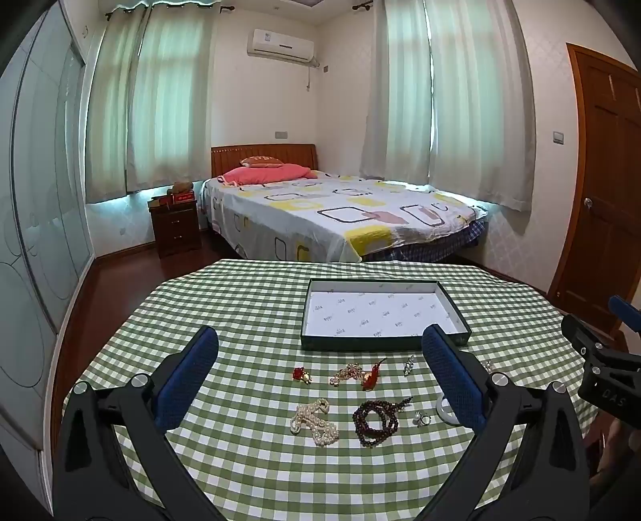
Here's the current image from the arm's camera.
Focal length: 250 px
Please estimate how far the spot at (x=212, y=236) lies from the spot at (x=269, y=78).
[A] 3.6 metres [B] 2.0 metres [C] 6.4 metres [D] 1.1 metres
B

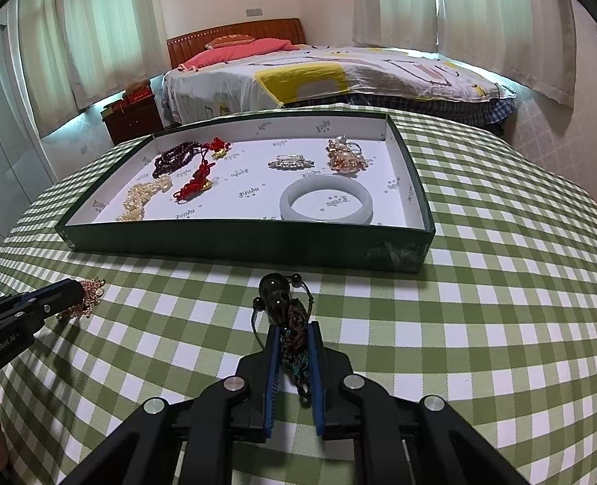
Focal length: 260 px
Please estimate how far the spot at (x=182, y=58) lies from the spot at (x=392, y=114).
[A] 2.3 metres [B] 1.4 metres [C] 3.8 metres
A

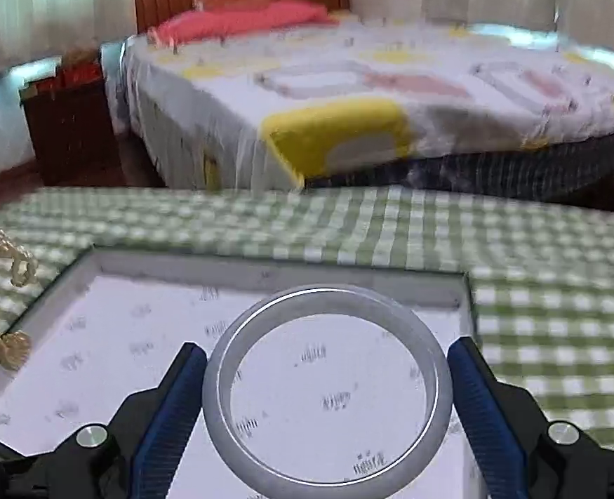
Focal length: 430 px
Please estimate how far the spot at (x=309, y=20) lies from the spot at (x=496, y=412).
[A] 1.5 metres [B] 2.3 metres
B

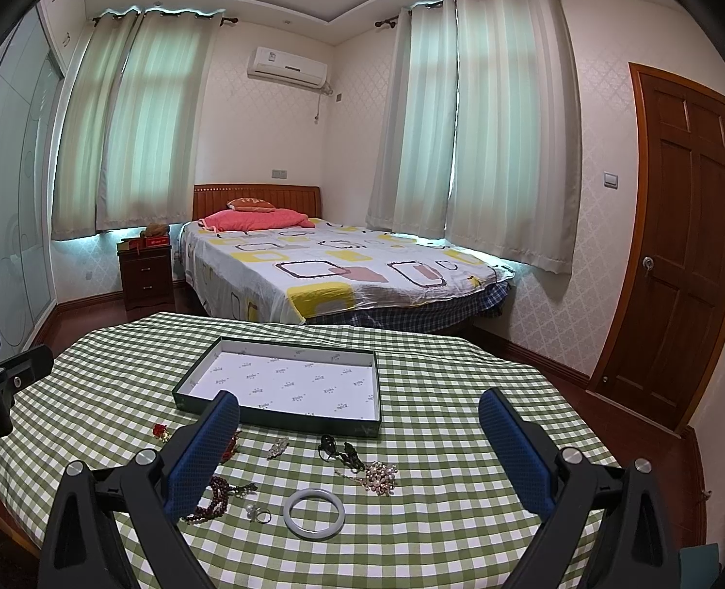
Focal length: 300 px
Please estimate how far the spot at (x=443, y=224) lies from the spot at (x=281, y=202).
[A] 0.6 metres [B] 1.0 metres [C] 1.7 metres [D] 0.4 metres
C

